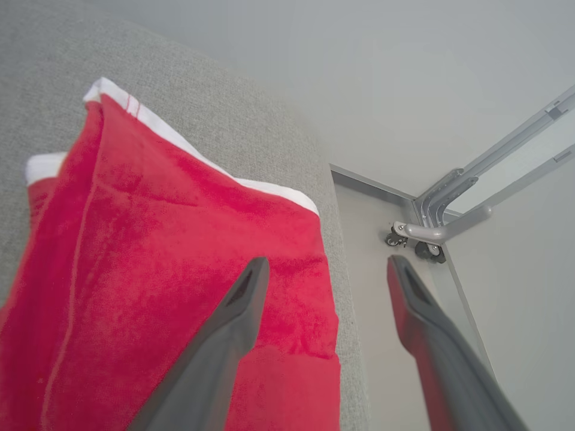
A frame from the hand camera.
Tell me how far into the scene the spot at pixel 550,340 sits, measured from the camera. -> Approximately 50.6 cm
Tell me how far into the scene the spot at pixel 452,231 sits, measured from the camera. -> Approximately 80.5 cm
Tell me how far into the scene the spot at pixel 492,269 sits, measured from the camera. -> Approximately 66.6 cm
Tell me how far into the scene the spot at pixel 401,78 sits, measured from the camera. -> Approximately 61.0 cm
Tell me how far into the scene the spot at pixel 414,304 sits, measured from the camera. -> Approximately 7.8 cm
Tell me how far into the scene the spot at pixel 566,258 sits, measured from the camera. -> Approximately 52.9 cm
